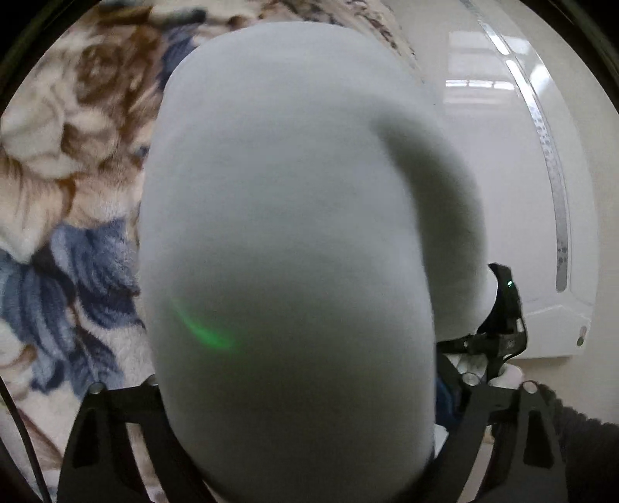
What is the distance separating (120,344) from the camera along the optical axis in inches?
3.77

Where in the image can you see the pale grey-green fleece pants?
[290,194]

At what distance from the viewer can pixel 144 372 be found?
0.104 meters

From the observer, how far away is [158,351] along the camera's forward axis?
5.1 cm

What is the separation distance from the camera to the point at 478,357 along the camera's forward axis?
230mm

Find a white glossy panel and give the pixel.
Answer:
(542, 194)

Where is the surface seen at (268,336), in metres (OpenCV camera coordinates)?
(-0.009, 0.016, 0.049)

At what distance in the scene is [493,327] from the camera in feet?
0.706

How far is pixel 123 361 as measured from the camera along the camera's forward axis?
3.73 inches

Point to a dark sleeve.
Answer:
(580,445)

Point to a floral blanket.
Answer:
(77, 155)

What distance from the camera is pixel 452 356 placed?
10.37 inches

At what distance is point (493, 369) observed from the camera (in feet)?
0.724
